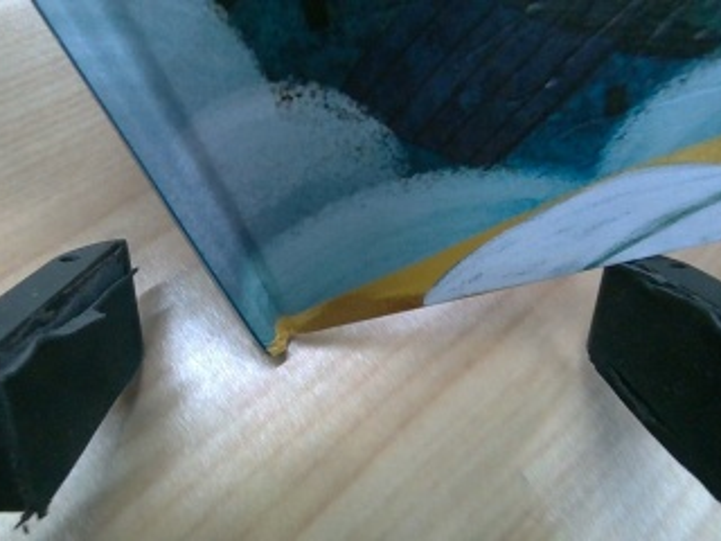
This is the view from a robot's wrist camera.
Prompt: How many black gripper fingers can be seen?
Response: There are two black gripper fingers, one on each side.

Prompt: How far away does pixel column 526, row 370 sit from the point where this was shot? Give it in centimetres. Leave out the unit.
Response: 10.4

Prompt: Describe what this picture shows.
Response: A corner of what looks like an illustrated book in blue, teal and yellow is seen close up between two dark gripper fingers, above a light wood-grain surface.

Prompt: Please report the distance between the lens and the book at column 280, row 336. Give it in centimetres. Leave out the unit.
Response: 9.6

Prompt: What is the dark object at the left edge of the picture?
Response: A gripper finger

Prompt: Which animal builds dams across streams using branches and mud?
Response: Beavers build dams across streams using branches and mud.

